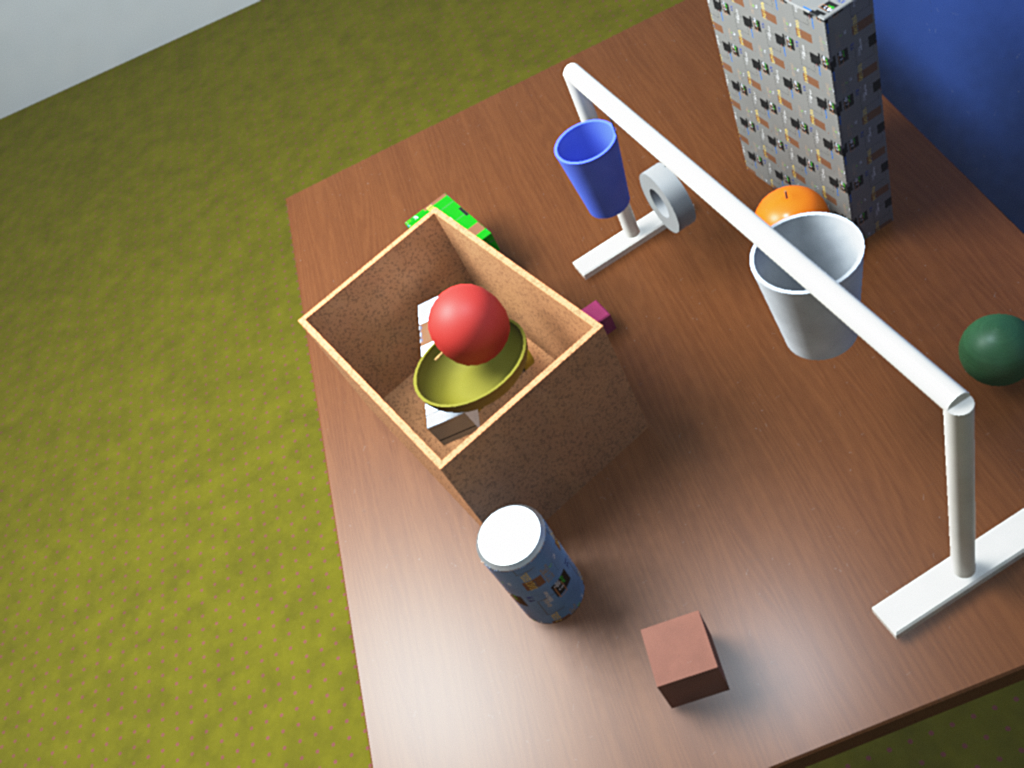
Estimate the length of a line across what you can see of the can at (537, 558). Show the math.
Physical size ≈ 6.3 cm
Edge pixels: (503, 585), (559, 543)
Size in pixels = √((559 − 503)² + (585 − 543)²) = 70 px
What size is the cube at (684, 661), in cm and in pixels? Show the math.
Physical size ≈ 7.0 cm
Edge pixels: (670, 620), (697, 699)
Size in pixels = √((697 − 670)² + (699 − 620)²) = 83 px
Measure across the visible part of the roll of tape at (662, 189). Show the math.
Physical size ≈ 6.2 cm
Edge pixels: (649, 169), (686, 225)
Size in pixels = √((686 − 649)² + (225 − 169)²) = 67 px
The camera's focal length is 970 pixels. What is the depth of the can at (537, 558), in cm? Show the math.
Distance from the camera = focal length × physical size ÷ size in pixels = 970 × 6.3 ÷ 70 = 87.3 cm
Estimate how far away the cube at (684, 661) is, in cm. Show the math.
Distance from the camera = focal length × physical size ÷ size in pixels = 970 × 7.0 ÷ 83 = 81.8 cm
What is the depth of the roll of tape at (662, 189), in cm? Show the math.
Distance from the camera = focal length × physical size ÷ size in pixels = 970 × 6.2 ÷ 67 = 89.8 cm
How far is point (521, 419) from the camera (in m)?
0.896
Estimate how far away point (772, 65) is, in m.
0.984
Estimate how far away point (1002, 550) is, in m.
0.804
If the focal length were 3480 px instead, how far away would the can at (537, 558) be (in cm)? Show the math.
Distance from the camera = focal length × physical size ÷ size in pixels = 3480 × 6.3 ÷ 70 = 313.2 cm
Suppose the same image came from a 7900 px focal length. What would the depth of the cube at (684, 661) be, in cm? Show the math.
Distance from the camera = focal length × physical size ÷ size in pixels = 7900 × 7.0 ÷ 83 = 666.3 cm
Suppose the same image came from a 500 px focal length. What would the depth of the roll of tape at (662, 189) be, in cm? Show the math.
Distance from the camera = focal length × physical size ÷ size in pixels = 500 × 6.2 ÷ 67 = 46.3 cm
